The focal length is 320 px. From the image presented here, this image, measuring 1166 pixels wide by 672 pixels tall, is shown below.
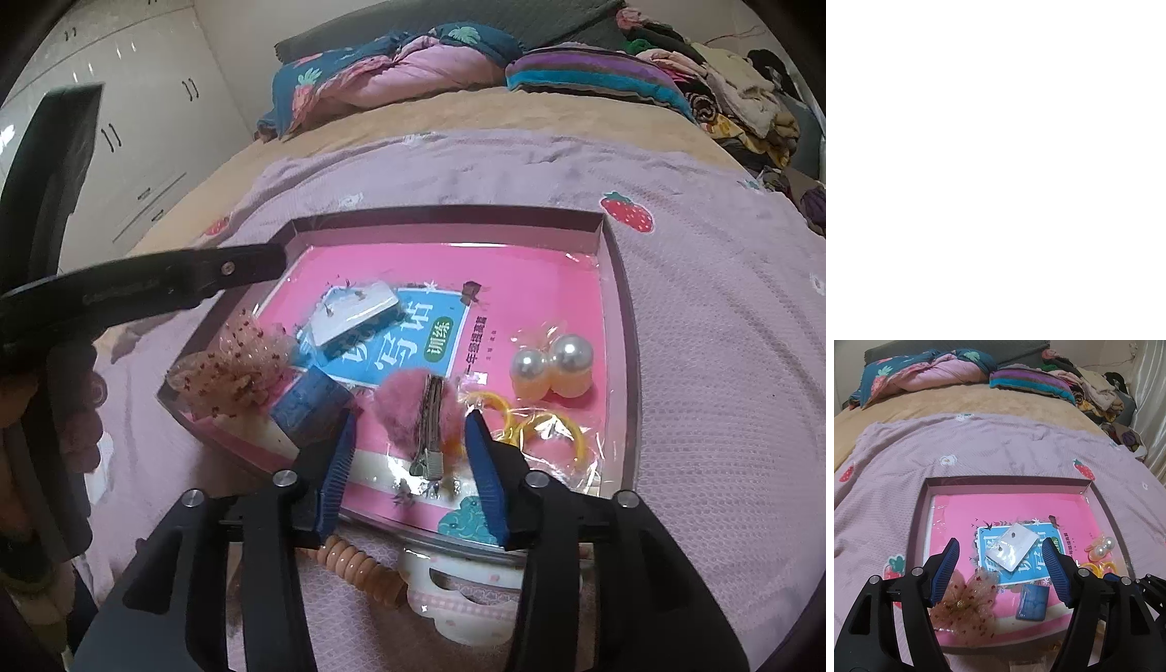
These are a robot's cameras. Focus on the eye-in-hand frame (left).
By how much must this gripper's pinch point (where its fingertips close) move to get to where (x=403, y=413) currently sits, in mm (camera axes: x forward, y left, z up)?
(4, 4, 5)

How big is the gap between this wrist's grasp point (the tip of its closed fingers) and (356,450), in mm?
55

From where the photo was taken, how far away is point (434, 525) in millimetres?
133

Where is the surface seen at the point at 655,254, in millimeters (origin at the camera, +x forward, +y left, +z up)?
(193, -198, 69)

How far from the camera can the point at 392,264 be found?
10.47 inches

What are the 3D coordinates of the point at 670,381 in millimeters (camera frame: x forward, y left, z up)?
(136, -150, -24)

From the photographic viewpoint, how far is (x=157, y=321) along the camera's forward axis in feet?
1.09

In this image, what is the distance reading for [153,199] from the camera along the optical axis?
59.24 inches

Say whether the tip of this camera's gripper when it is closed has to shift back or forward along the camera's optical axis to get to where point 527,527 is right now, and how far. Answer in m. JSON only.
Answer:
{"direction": "back", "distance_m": 0.066}

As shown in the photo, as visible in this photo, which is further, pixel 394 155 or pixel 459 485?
pixel 394 155

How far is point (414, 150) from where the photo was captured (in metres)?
0.42

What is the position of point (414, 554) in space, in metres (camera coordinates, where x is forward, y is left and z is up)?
(0.107, -0.002, -0.085)

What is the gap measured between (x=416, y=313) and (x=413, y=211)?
10.0 cm

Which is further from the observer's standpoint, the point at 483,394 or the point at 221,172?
the point at 221,172

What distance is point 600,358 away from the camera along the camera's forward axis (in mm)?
164

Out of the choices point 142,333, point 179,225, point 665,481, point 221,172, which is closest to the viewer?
point 665,481

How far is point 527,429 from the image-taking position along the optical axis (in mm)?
139

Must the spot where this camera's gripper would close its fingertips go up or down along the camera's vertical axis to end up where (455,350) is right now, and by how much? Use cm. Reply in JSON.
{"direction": "up", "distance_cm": 3.0}

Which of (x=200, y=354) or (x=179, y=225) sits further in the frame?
(x=179, y=225)

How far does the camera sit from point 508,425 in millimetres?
142

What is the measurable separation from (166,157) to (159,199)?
0.33 m

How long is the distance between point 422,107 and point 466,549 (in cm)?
99.2

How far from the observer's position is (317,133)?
2.932 ft

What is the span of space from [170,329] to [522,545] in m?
0.42

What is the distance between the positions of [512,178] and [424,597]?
371mm

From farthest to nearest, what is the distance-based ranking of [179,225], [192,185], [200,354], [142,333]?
[192,185], [179,225], [142,333], [200,354]

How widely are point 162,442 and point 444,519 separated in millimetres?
246
